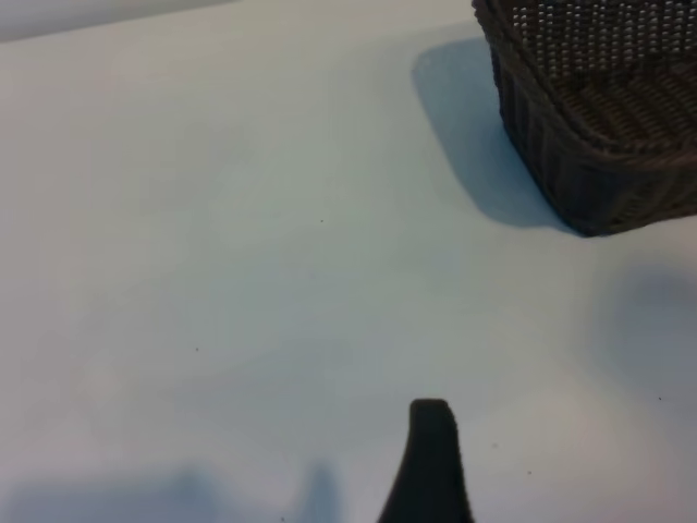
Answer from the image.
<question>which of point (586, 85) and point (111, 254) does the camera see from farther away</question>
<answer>Point (586, 85)</answer>
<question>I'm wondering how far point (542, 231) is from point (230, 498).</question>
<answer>Around 19.5 cm</answer>
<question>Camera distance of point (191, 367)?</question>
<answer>Around 25.4 cm</answer>
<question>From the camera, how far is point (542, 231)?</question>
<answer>Around 29.4 cm</answer>
